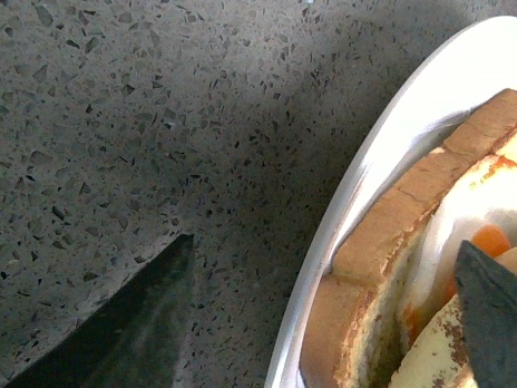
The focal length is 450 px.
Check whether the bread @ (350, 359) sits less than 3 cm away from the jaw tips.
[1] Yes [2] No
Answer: [2] No
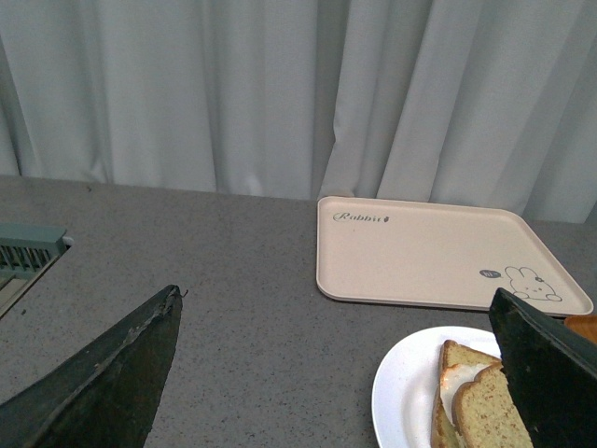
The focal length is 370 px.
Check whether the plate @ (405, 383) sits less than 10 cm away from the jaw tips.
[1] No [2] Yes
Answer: [1] No
